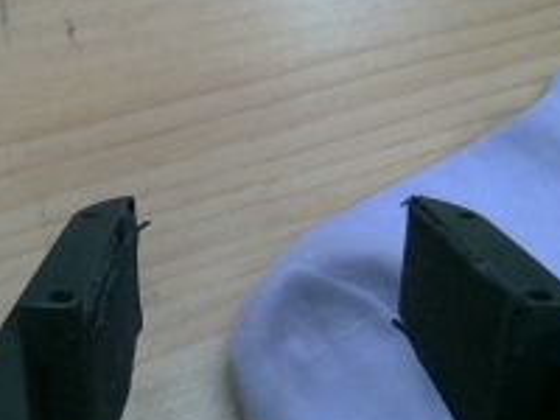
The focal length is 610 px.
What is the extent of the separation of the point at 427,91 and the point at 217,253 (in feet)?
0.30

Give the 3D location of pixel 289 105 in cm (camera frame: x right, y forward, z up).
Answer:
(0.2, 19.2, 3.3)

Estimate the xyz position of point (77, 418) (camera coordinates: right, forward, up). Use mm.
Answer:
(-25, 71, -25)

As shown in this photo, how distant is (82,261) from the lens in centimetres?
7.9

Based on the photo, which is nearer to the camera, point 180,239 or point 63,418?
point 63,418

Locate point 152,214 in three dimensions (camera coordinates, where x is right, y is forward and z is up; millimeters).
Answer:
(-35, 164, -1)

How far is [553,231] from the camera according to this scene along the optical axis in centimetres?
17.5

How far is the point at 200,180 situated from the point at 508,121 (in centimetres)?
9.2

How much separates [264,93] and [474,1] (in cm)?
9.3

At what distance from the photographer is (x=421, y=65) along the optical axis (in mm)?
209

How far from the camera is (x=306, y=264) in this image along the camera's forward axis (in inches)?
6.06

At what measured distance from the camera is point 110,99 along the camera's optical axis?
0.602 ft

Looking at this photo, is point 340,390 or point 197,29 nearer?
point 340,390

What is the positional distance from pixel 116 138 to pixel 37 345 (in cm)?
11.4

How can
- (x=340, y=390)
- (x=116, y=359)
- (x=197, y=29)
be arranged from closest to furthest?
(x=116, y=359), (x=340, y=390), (x=197, y=29)

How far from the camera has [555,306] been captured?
74 mm

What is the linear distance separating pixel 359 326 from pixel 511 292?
7.4cm

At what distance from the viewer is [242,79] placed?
0.20 m

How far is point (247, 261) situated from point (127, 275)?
6.9cm

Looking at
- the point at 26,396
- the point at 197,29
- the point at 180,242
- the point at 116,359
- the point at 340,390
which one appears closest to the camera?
the point at 26,396

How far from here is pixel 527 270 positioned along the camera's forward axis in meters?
0.08

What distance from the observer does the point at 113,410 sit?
0.08m

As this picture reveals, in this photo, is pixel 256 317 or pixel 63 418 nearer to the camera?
pixel 63 418
